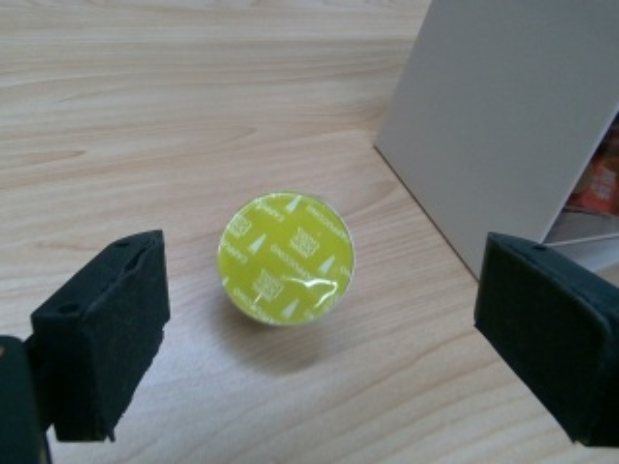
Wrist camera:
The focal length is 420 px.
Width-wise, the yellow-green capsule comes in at 5.2 centimeters.
